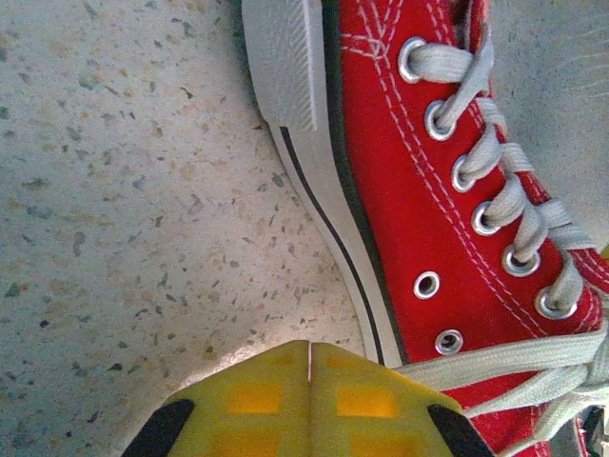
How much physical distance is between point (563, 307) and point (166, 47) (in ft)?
0.403

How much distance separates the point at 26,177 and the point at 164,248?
0.101ft

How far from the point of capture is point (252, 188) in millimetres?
105

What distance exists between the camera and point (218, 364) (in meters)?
0.101

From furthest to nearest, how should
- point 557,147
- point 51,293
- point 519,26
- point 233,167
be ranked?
point 557,147 > point 519,26 > point 233,167 > point 51,293

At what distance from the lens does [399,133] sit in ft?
0.290

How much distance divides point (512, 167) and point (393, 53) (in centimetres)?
4.8

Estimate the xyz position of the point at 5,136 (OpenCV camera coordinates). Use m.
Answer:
(-0.056, -0.017, 0.068)

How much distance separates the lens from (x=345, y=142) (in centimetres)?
8.7

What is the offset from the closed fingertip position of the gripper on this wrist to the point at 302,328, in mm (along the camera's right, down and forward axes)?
(-2, -1, 27)

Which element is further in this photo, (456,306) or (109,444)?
(456,306)

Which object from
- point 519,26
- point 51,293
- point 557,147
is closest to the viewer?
point 51,293

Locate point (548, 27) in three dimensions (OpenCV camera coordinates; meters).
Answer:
(0.174, -0.143, 0.262)

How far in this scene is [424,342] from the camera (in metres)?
0.107

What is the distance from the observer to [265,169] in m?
0.108

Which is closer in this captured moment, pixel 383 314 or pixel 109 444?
pixel 109 444

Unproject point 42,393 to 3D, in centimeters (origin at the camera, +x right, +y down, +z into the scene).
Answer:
(-5.3, 3.4, 7.4)

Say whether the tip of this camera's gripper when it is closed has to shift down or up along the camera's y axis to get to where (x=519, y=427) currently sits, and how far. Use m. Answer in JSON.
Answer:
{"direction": "down", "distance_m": 0.024}

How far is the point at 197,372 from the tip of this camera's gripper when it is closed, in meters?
0.030

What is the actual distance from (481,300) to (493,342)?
14mm

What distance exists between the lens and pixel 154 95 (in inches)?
3.38

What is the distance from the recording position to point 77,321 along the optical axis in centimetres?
7.8

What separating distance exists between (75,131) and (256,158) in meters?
0.045

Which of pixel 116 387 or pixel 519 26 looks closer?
pixel 116 387

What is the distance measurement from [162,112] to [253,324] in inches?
2.43

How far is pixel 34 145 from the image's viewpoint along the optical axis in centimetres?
7.1

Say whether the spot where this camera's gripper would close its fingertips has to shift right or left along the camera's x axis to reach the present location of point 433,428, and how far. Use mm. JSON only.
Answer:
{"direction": "right", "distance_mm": 19}
